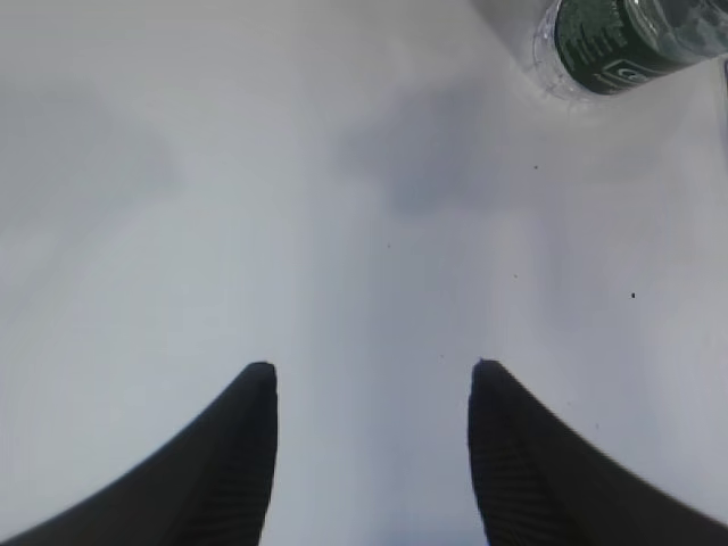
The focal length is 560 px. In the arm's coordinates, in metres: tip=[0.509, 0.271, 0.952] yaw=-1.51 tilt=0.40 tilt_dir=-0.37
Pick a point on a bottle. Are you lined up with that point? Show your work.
Bottle: pixel (597, 48)
Spot straight below the gripper: (311, 311)
Error right in the image ≈ 0.123 m
Error up in the image ≈ 0.126 m
Image right, in the arm's axes = (cos(yaw), sin(yaw)) = (cos(-1.51), sin(-1.51)) = (0.061, -0.998)
Image up, in the arm's axes = (-sin(yaw), cos(yaw)) = (0.998, 0.061)
Move = error right × image right + error up × image up = 0.123 × (0.061, -0.998) + 0.126 × (0.998, 0.061) = (0.133, -0.115) m
New position = tip + move = (0.509, 0.271) + (0.133, -0.115) = (0.642, 0.156) m
Length of the move = √(0.133² + (-0.115)²) = 0.176 m
Lined up (within 0.02 m)? 0.176 ≥ 0.02, so no
